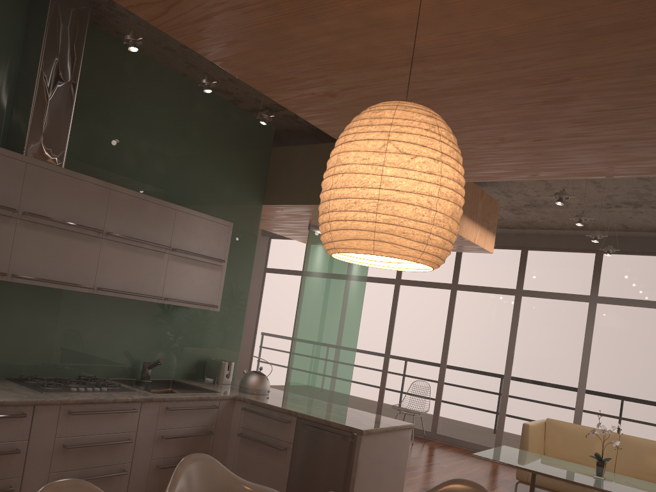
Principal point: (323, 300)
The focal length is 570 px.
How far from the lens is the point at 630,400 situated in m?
7.38

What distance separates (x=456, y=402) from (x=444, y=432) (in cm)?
50

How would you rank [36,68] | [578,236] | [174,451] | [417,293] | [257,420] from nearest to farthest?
1. [36,68]
2. [174,451]
3. [257,420]
4. [578,236]
5. [417,293]

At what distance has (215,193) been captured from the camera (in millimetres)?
5032

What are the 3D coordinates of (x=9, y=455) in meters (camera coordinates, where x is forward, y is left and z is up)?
(3.10, 1.72, -0.85)

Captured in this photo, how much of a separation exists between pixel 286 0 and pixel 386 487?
3229 mm

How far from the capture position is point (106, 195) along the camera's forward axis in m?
3.76

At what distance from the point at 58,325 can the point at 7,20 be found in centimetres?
198

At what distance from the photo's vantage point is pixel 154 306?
4620mm

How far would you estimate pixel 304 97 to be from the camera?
3158mm

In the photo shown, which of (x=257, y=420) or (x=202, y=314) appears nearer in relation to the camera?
(x=257, y=420)

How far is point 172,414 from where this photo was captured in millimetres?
3984

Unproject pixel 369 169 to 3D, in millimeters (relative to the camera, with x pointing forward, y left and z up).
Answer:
(1459, -118, 339)

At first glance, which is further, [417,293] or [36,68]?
[417,293]

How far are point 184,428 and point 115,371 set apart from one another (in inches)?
30.6

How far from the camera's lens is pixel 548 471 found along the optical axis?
197 inches

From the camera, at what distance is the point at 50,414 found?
327 centimetres

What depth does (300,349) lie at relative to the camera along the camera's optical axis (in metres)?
6.29

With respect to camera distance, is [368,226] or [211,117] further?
[211,117]

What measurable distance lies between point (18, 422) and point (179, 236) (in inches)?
68.6

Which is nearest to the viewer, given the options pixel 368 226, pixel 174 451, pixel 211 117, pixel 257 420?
pixel 368 226

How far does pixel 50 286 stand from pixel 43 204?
1.65ft

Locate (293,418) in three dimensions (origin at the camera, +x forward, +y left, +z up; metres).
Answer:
(4.12, 0.22, -0.85)
